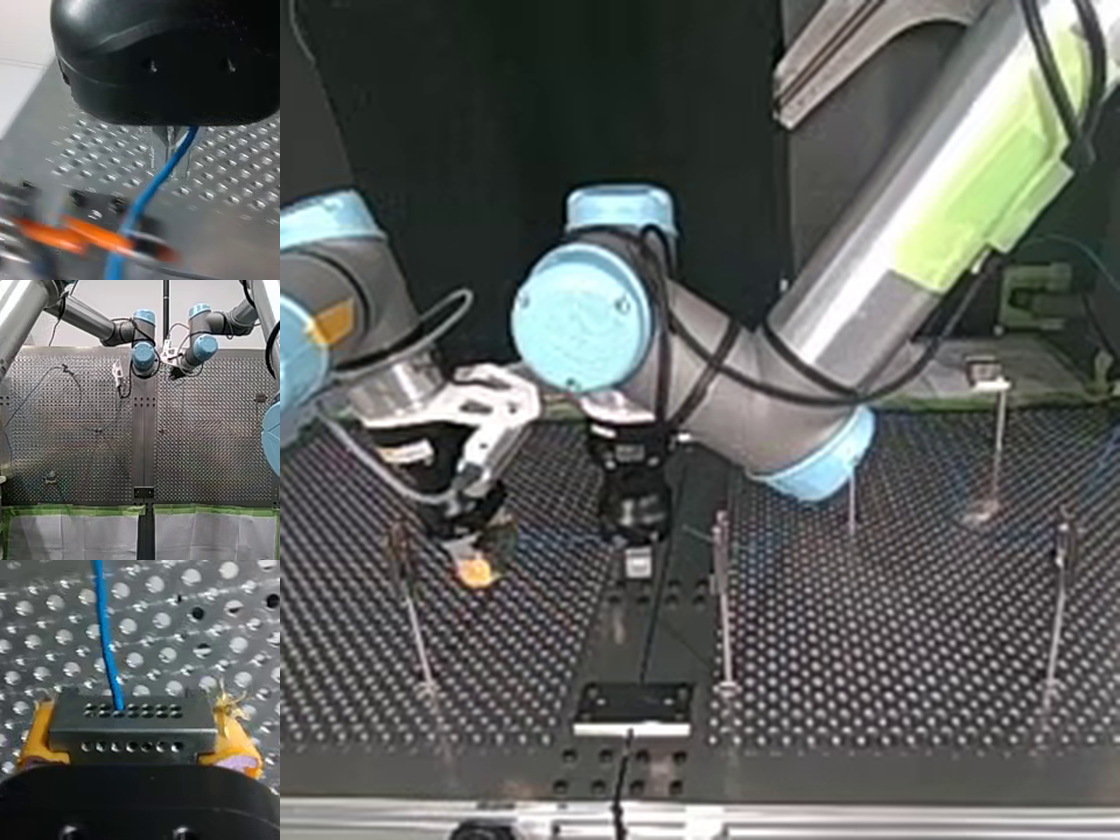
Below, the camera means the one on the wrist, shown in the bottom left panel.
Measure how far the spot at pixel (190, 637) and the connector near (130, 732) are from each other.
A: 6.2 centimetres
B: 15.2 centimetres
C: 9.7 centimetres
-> B
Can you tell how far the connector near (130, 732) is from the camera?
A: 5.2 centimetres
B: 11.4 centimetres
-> B
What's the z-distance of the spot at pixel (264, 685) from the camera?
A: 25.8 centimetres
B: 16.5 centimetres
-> A
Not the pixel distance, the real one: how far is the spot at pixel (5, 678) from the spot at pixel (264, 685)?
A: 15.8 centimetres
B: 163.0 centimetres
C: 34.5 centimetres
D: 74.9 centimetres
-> A
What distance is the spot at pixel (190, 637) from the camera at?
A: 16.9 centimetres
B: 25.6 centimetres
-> B
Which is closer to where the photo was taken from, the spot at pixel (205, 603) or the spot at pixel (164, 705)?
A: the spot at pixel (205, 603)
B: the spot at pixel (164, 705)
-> B
